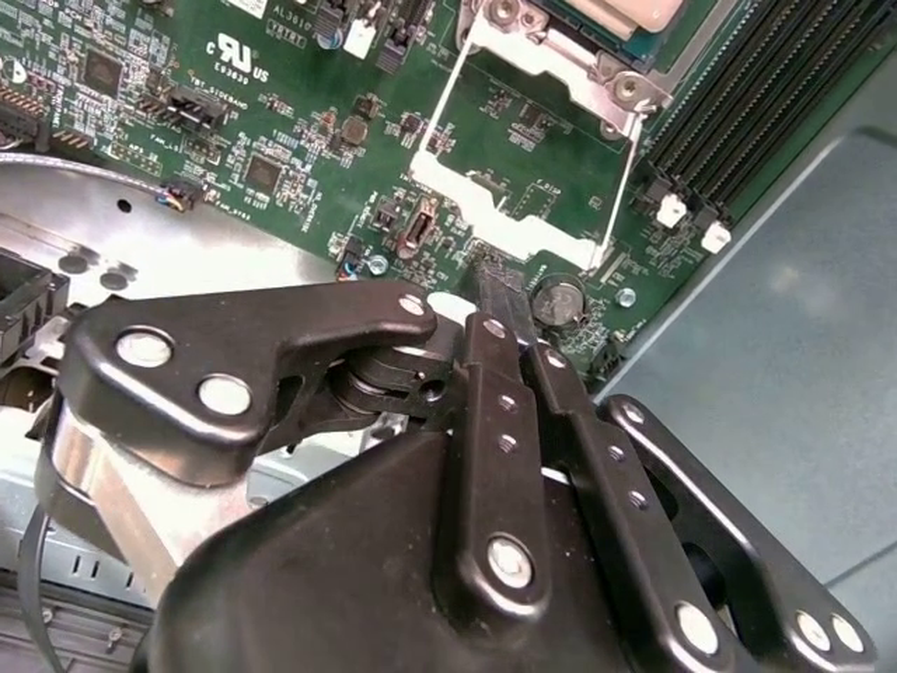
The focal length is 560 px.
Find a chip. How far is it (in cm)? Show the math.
Pixel: (101, 76)
Edge pixels: (85, 67), (119, 79)
Span in pixels = √((119 − 85)² + (79 − 67)²) = 36 px
Actual span ≈ 1.1 cm
Depth = focal length × actual span ÷ span in pixels = 560 × 1.1 ÷ 36 = 17.1 cm
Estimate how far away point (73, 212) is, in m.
0.23
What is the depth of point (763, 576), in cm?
9.2
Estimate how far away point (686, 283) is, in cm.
22.2
